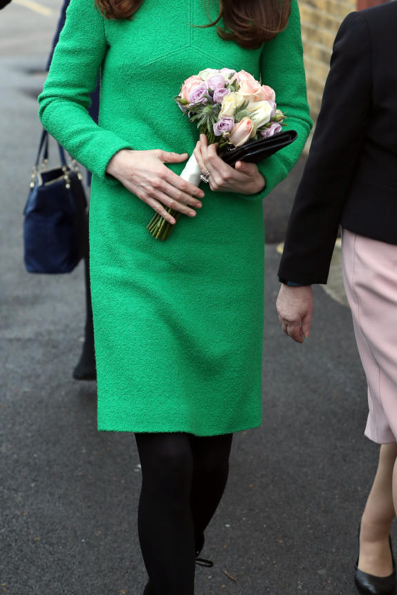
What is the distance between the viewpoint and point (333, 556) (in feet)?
13.6

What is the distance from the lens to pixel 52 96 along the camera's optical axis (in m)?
3.33

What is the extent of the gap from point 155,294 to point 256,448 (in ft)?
6.13

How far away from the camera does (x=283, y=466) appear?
4806mm

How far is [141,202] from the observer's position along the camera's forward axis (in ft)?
10.6

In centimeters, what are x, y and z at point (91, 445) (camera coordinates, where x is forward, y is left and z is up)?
(498, 40, -56)

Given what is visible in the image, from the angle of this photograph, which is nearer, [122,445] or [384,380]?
[384,380]

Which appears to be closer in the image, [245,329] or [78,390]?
[245,329]

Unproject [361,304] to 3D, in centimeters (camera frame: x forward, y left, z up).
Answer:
(346, -43, -2)

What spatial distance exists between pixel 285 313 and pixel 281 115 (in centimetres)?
62

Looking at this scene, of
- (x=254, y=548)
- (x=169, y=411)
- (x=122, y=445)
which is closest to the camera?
(x=169, y=411)

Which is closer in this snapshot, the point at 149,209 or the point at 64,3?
the point at 149,209

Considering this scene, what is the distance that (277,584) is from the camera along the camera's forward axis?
13.1ft

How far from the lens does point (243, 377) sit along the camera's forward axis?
3.38 meters

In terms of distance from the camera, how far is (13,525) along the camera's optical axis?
4.37m

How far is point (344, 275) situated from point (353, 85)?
1.80 feet

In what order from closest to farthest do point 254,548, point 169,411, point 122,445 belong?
point 169,411
point 254,548
point 122,445

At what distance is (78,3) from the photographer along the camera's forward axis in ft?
10.6

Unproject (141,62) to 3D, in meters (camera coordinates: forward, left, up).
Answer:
(3.20, 0.14, 0.57)

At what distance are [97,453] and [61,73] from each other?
1.97 metres

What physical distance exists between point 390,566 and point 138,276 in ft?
4.21

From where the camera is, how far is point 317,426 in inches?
203

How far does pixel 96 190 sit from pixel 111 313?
0.32 metres
